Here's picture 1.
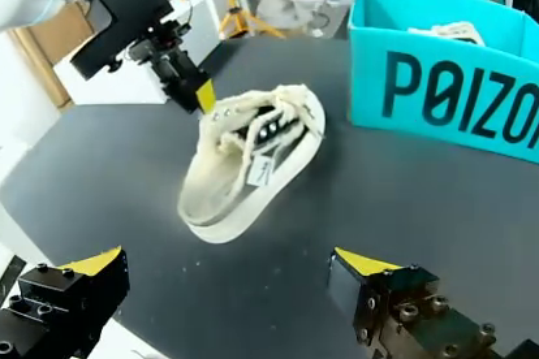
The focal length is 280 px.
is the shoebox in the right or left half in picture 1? Right.
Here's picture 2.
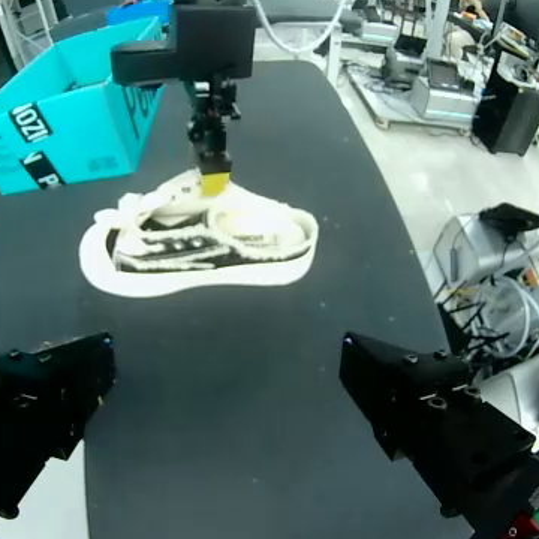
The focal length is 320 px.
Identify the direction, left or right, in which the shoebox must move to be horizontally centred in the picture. Right.
